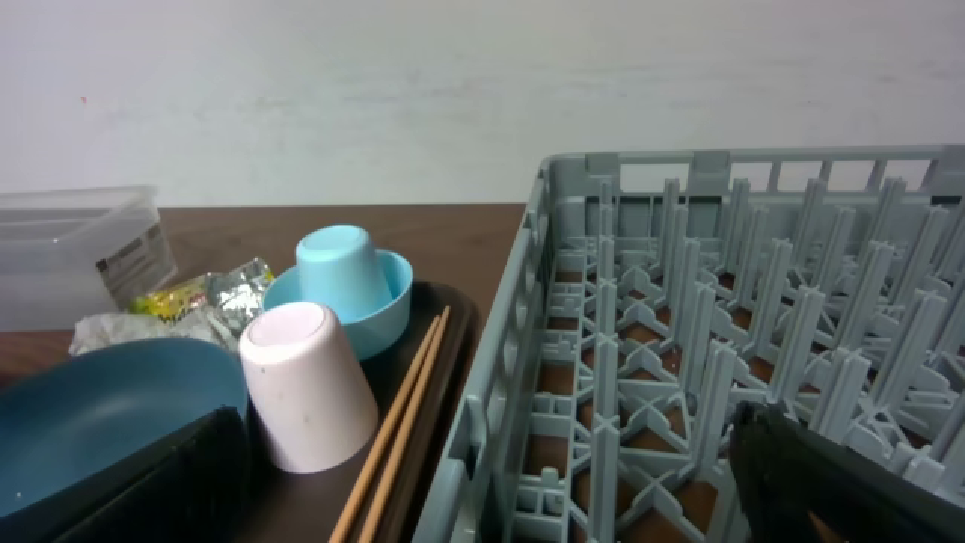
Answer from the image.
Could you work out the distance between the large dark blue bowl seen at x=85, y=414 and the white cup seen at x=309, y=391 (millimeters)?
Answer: 191 mm
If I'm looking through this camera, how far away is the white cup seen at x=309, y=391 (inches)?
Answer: 11 in
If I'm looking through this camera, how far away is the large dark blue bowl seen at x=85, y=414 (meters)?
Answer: 0.33 m
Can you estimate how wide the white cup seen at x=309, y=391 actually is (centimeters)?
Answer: 6 cm
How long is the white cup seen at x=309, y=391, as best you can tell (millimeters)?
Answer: 99 mm
